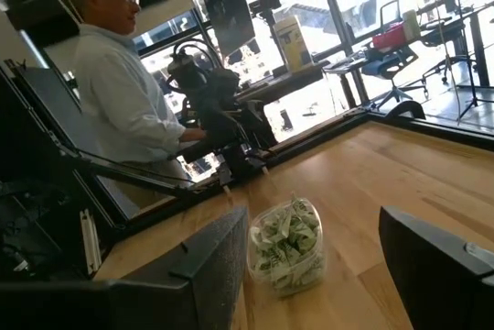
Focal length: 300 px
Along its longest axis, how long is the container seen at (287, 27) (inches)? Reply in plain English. The real-world length of the container seen at (287, 27) comes to approximately 7.9 inches.
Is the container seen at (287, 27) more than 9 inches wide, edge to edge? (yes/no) No.
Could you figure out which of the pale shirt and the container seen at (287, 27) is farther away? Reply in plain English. In this photo, of the pale shirt and the container seen at (287, 27), the more distant one is the container.
